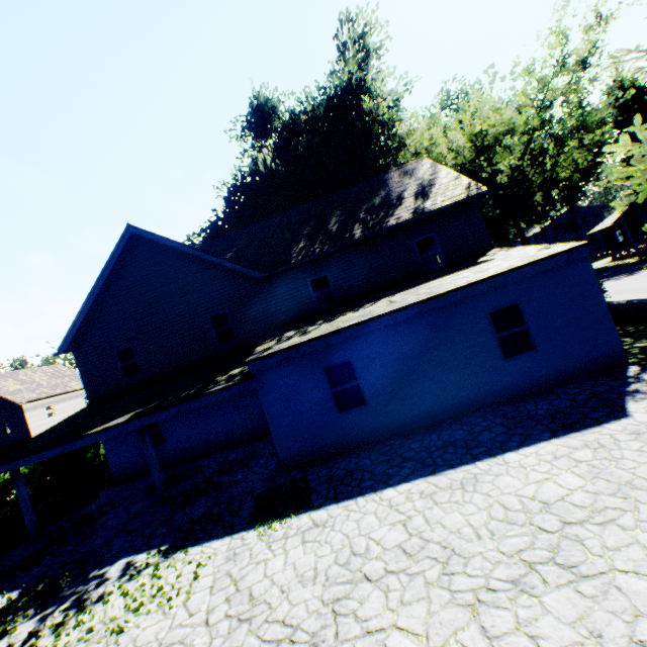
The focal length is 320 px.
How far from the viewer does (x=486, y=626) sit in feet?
11.2

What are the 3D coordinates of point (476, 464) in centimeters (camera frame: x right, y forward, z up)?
(306, 646, -281)

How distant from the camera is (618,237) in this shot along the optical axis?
44719mm

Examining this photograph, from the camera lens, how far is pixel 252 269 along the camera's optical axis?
14.5 meters

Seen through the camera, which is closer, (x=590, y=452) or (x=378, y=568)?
(x=378, y=568)

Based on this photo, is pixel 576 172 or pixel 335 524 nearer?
pixel 335 524

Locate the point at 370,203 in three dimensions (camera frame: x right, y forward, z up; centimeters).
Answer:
(243, 1672, 619)

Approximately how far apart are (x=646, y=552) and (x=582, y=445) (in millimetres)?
2575

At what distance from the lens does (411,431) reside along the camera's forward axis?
30.4ft

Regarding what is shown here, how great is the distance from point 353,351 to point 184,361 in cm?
949

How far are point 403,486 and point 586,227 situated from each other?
70958 mm

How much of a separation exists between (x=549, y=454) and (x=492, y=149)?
75.0 feet

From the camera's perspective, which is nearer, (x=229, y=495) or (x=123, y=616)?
(x=123, y=616)

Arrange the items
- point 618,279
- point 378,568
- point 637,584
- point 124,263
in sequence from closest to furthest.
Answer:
point 637,584 → point 378,568 → point 124,263 → point 618,279

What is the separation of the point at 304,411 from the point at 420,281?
673cm

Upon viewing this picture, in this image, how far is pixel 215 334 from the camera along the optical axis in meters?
15.3

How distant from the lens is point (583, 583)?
11.5ft

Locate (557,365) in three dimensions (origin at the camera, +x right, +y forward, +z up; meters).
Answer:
(6.56, 9.06, -1.18)

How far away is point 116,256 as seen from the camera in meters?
15.3

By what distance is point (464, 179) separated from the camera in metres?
15.2

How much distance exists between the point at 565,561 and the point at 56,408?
4622 cm

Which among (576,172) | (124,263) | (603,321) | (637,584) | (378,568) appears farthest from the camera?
(576,172)

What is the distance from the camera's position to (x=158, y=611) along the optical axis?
5426 millimetres
